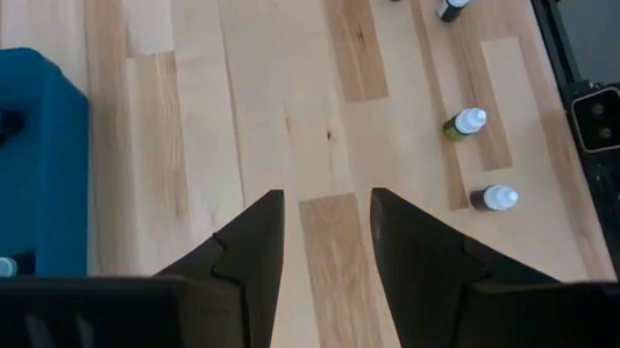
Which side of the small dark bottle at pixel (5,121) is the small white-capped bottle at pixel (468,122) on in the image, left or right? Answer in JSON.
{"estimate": "right"}
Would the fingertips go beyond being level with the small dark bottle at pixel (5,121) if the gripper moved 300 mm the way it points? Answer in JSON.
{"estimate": true}
